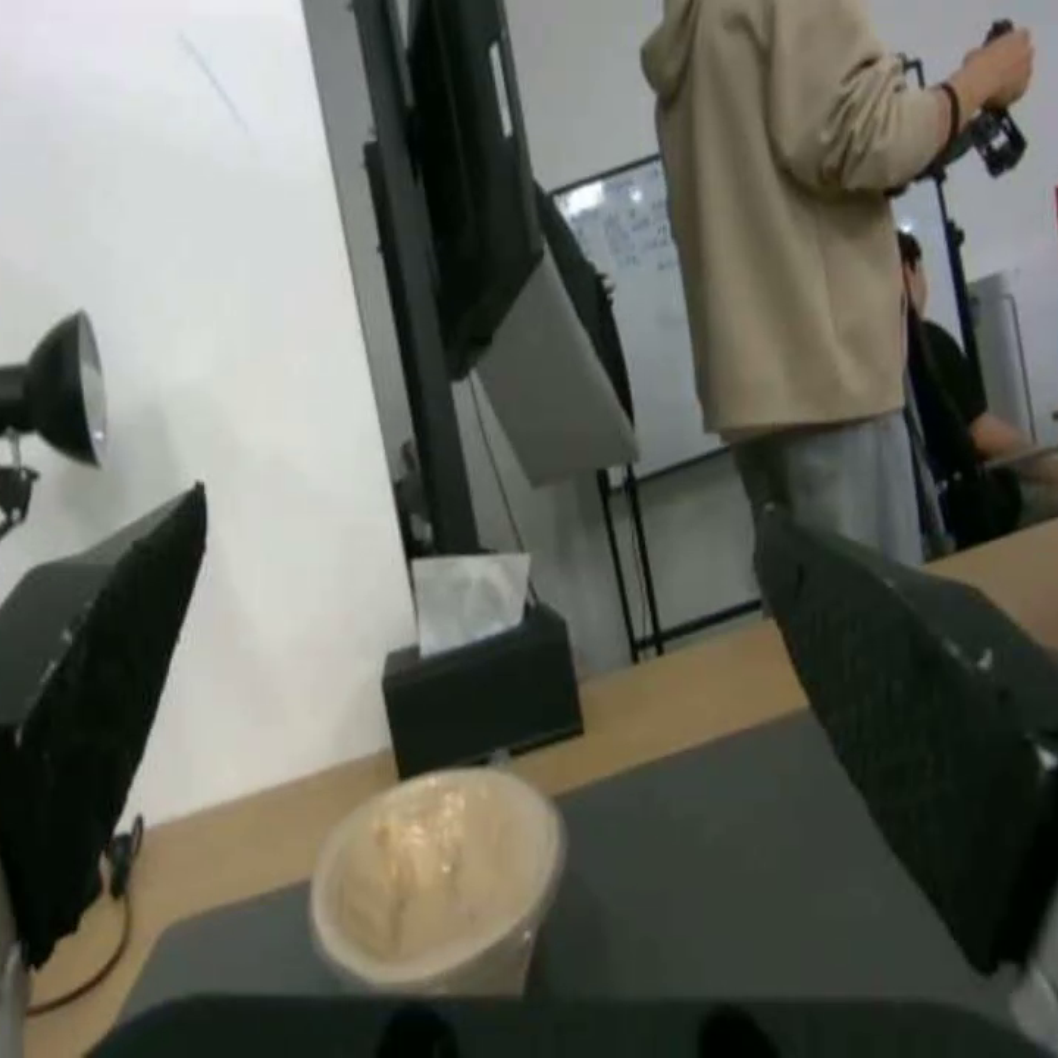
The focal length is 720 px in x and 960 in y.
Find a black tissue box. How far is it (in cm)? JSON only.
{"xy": [495, 695], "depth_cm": 73.2}
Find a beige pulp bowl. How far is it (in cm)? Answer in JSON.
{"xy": [437, 876], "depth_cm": 48.8}
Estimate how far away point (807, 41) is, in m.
1.168
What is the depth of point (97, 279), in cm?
92.8
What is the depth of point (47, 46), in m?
0.899
